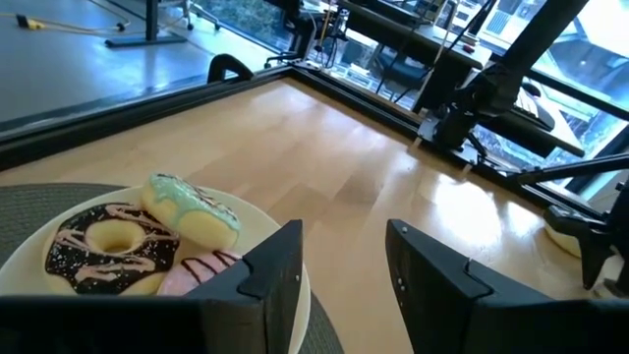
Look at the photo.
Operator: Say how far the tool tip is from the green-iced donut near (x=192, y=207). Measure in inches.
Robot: 5.7 inches
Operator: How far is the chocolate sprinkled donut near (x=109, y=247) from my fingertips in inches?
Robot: 7.5 inches
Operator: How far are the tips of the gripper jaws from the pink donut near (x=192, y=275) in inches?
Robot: 5.8 inches
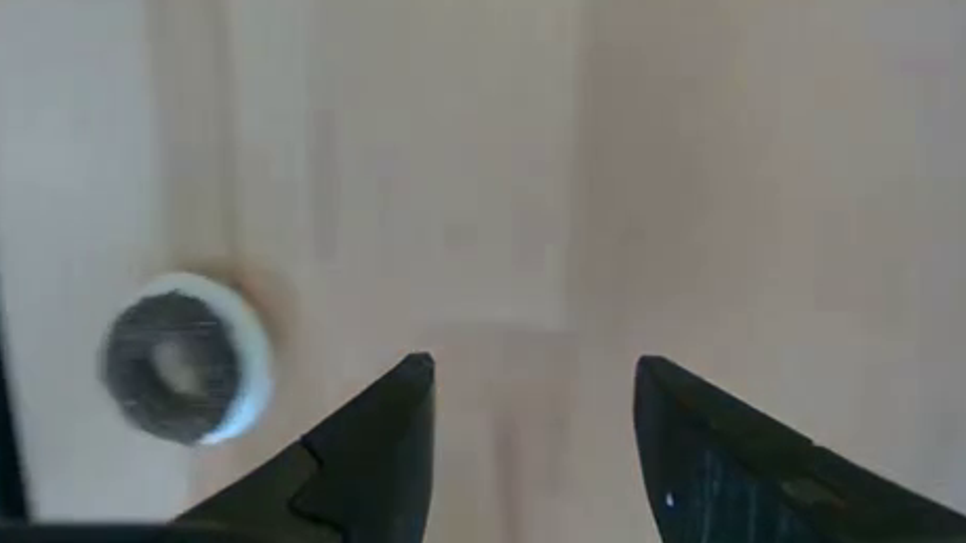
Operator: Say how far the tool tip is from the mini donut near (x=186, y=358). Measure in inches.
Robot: 4.9 inches
